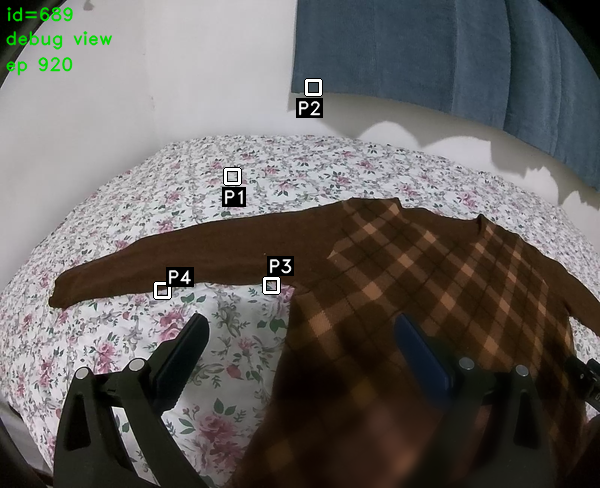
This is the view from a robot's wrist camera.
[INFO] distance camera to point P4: 23 cm
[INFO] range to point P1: 46 cm
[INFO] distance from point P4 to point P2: 64 cm
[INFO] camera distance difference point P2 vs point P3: 30 cm
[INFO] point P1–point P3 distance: 32 cm
